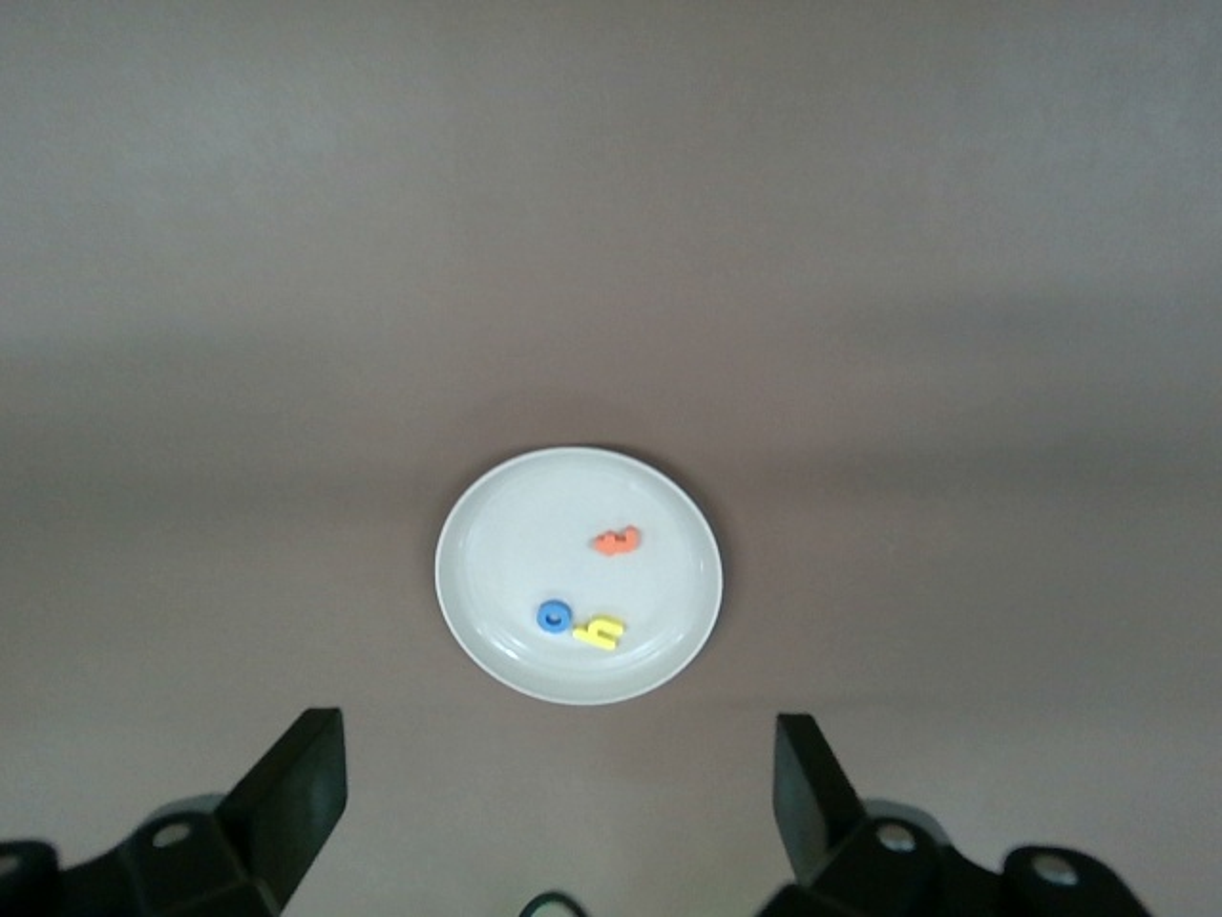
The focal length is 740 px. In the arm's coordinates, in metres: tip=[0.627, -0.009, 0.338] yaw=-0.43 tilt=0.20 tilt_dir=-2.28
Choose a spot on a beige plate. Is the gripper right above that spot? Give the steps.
Beige plate: at (480, 518)
Going straight down, the gripper lands at: (622, 394)
Error right in the picture ≈ -0.099 m
Error up in the picture ≈ -0.086 m
Picture right, in the arm's axes = (cos(yaw), sin(yaw)) = (cos(-0.43), sin(-0.43)) = (0.909, -0.417)
Picture up, in the arm's axes = (-sin(yaw), cos(yaw)) = (0.417, 0.909)
Move = error right × picture right + error up × picture up = -0.099 × (0.909, -0.417) + (-0.086) × (0.417, 0.909) = (-0.126, -0.037) m
Goal = tip + move = (0.627, -0.009) + (-0.126, -0.037) = (0.501, -0.046) m
Length of the move = √((-0.126)² + (-0.037)²) = 0.131 m
Lined up (within 0.02 m)? 0.131 ≥ 0.02, so no
